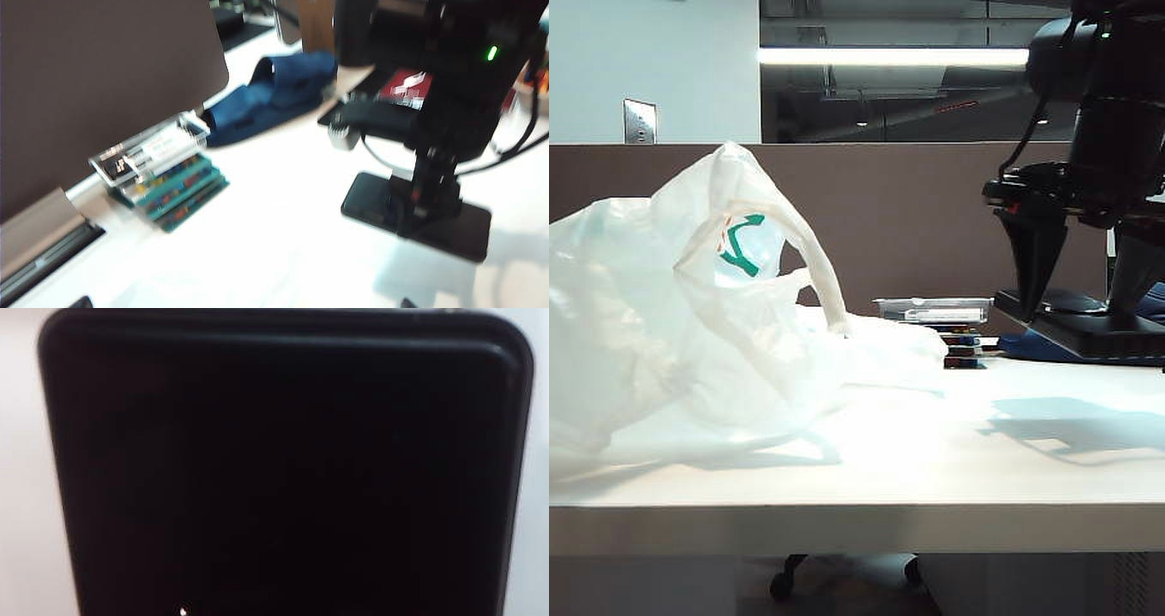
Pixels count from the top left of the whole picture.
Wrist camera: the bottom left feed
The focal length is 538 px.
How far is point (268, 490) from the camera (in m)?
0.075
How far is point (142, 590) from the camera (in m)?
0.082
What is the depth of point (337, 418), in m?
0.072
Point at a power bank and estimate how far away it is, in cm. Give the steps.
Position in the image: (287, 487)
Endpoints: (64, 513), (515, 513)
Size in the image = 515 - 64 = 451 px
True size ≈ 6.5 cm
Depth = focal length × true size / size in the image = 538 × 6.5 / 451 = 7.8 cm
